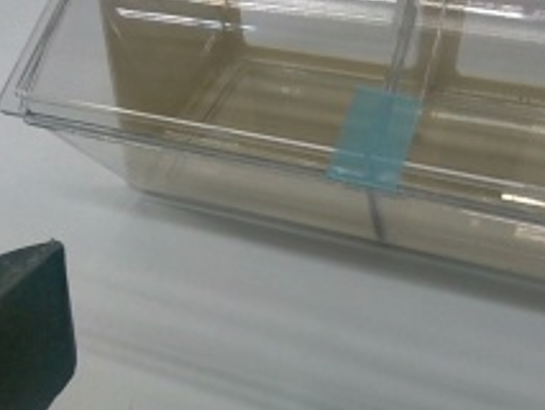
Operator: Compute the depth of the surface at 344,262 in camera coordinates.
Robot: ~24 centimetres
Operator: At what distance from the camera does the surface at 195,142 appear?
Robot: ~18 centimetres
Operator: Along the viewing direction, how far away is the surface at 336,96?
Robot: ~32 centimetres
